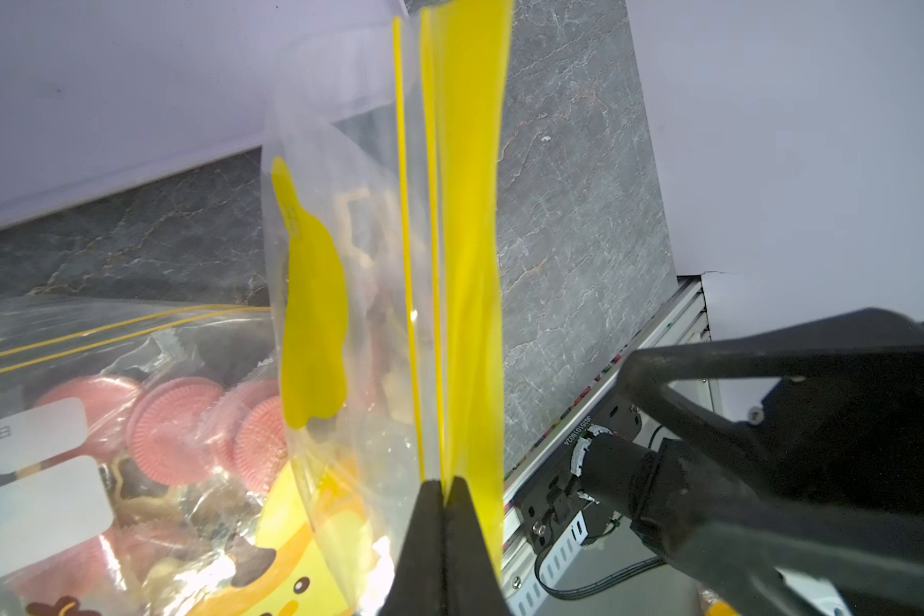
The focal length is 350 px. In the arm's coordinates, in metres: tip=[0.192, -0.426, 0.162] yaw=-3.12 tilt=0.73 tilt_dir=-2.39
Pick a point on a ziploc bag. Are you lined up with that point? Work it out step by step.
Ziploc bag: pixel (114, 444)
Spot straight below the gripper: (307, 390)
Offset right in the picture ~ -0.083 m
Offset up in the picture ~ -0.002 m
Picture right, in the arm's axes = (cos(yaw), sin(yaw)) = (cos(-3.12), sin(-3.12)) = (-1.000, -0.022)
Picture up, in the arm's axes = (-sin(yaw), cos(yaw)) = (0.022, -1.000)
Move = offset right * picture right + offset up * picture up = -0.083 * (-1.000, -0.022) + (-0.002) * (0.022, -1.000) = (0.083, 0.004) m
Target = tip + move = (0.192, -0.426) + (0.083, 0.004) = (0.275, -0.422) m
Distance to move = sqrt(0.083**2 + 0.004**2) = 0.083 m
Lined up (within 0.02 m)? 0.083 >= 0.02, so no
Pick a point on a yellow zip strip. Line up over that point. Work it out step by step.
Yellow zip strip: pixel (233, 311)
Spot straight below the gripper: (307, 390)
Offset right in the picture ~ -0.039 m
Offset up in the picture ~ 0.046 m
Picture right, in the arm's axes = (cos(yaw), sin(yaw)) = (cos(-3.12), sin(-3.12)) = (-1.000, -0.022)
Picture up, in the arm's axes = (-sin(yaw), cos(yaw)) = (0.022, -1.000)
Move = offset right * picture right + offset up * picture up = -0.039 * (-1.000, -0.022) + 0.046 * (0.022, -1.000) = (0.040, -0.045) m
Target = tip + move = (0.192, -0.426) + (0.040, -0.045) = (0.232, -0.471) m
Distance to move = sqrt(0.040**2 + (-0.045)**2) = 0.060 m
Lined up before moving (within 0.02 m)? 0.060 >= 0.02, so no
